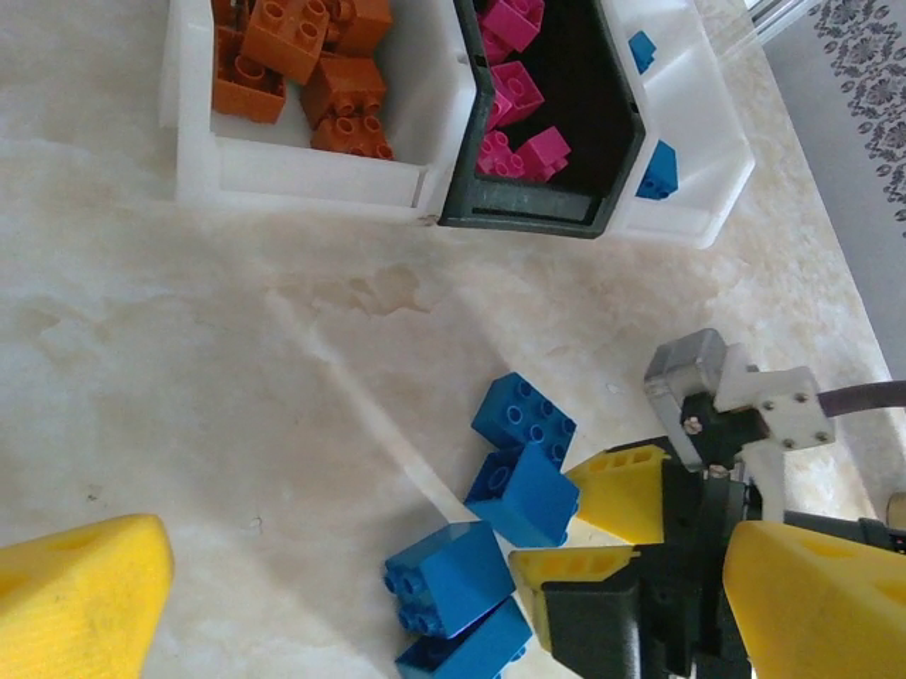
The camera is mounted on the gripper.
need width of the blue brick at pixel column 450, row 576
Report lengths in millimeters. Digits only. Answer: 49
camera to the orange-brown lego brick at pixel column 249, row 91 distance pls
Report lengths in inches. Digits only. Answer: 10
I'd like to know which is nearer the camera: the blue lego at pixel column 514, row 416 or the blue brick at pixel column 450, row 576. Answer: blue brick
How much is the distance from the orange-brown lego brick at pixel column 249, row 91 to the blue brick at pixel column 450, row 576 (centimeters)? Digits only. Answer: 23
